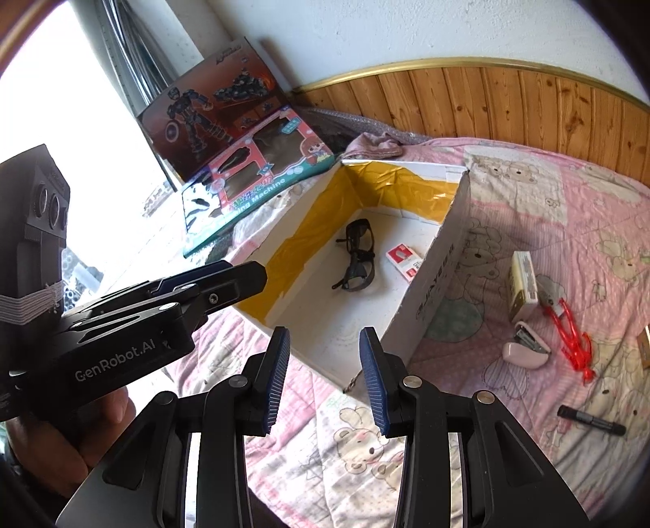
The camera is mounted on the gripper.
(1) What is the depth value of the quilt at (528,195)?
A: 17 cm
B: 34 cm
Solution: B: 34 cm
(2) Which lies at the greater depth: the stapler at (526,351) or pixel (402,405)?
A: the stapler at (526,351)
B: pixel (402,405)
Solution: A: the stapler at (526,351)
(3) Depth reading at pixel (430,333)?
A: 29 cm
B: 49 cm
C: 17 cm
D: 10 cm
Solution: A: 29 cm
